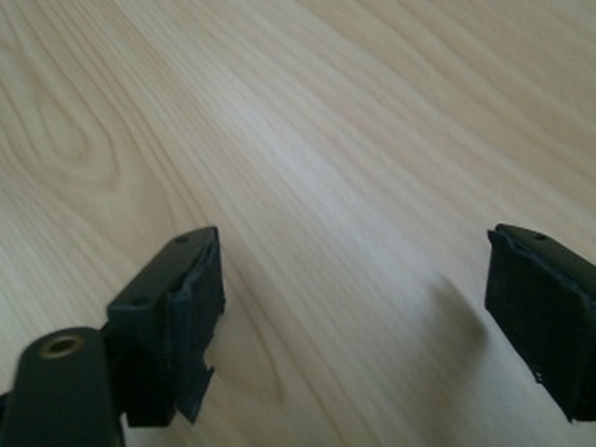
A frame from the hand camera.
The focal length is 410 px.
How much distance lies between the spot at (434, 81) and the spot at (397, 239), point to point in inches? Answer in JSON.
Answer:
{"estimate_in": 2.7}
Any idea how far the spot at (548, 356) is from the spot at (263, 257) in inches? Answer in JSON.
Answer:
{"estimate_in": 3.0}
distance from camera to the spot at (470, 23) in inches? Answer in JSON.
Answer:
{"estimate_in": 6.5}
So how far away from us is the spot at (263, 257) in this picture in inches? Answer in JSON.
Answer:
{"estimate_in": 4.8}
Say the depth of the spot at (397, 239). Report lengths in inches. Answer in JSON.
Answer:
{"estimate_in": 5.0}
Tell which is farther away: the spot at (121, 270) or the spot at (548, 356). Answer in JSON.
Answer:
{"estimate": "spot at (121, 270)"}
